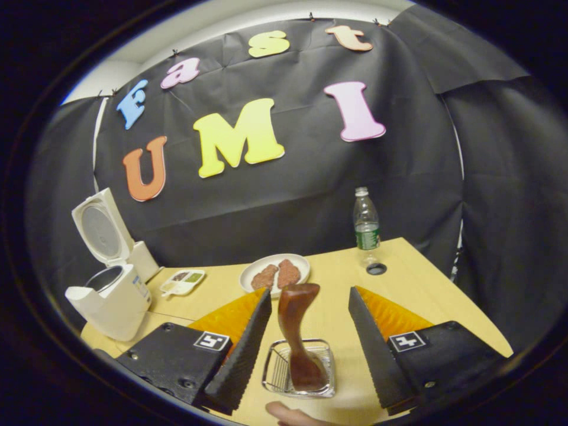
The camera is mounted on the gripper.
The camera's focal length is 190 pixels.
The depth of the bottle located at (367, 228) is 43.6 cm.
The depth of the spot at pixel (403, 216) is 68.6 cm.
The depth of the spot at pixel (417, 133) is 59.4 cm.
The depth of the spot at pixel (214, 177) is 74.0 cm.
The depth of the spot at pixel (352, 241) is 74.5 cm.
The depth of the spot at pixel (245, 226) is 76.8 cm.
